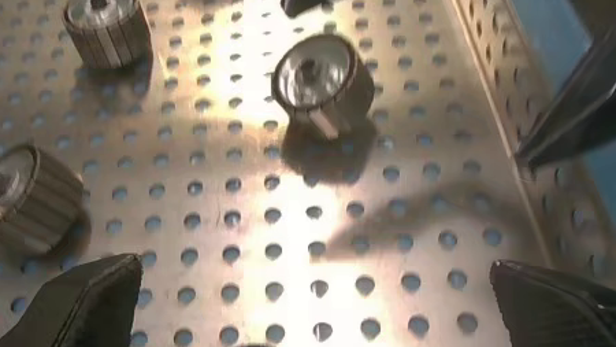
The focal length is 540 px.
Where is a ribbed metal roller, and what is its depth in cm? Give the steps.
Pixel: (26, 206)
Opposite edges: (3, 243), (52, 157)
Size in pixels = √((52 − 3)² + (243 − 157)²) = 99 px
Actual size ≈ 3.4 cm
Distance from the camera = focal length × actual size / size in pixels = 540 × 3.4 / 99 = 18.5 cm
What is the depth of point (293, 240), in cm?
18.6
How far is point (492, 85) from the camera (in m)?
0.21
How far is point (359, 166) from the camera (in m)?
0.20
